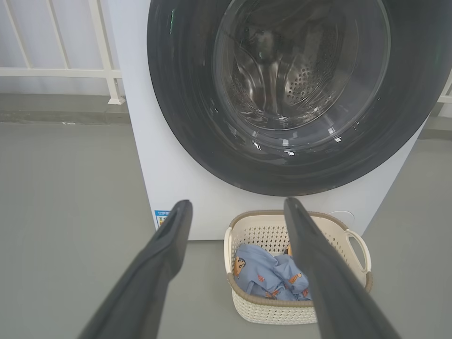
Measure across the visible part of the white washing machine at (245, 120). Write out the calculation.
Real size ≈ 51.3 cm
Edges: (131, 120), (424, 120)
Size in the image = 424 - 131 = 293 px
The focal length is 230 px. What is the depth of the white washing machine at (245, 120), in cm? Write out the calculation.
Distance from the camera = focal length · real size / size in the image = 230 · 51.3 / 293 = 40.3 cm
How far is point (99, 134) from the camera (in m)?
1.05
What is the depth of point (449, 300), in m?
0.53
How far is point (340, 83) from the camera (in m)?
0.45
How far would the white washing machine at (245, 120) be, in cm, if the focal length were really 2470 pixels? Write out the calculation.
Distance from the camera = focal length · real size / size in the image = 2470 · 51.3 / 293 = 432.5 cm
